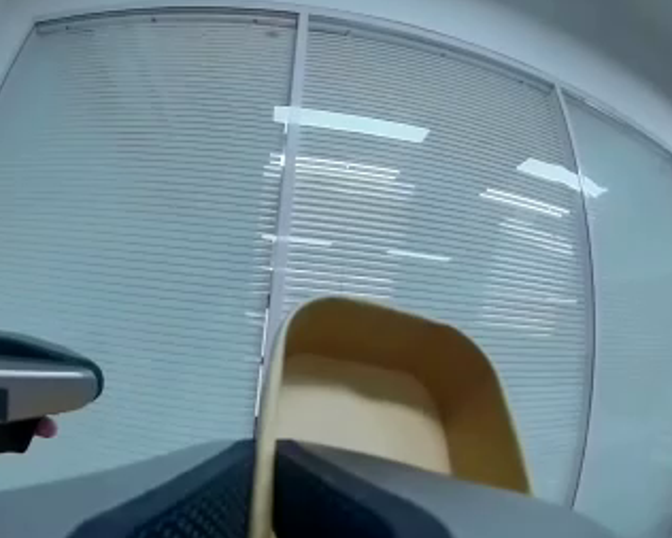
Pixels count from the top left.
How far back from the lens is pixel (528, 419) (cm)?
89.0
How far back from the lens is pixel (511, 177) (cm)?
103.2
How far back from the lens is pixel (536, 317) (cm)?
95.3
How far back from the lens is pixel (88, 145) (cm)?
73.4
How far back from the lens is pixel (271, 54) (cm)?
93.2
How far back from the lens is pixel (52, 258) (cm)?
65.2
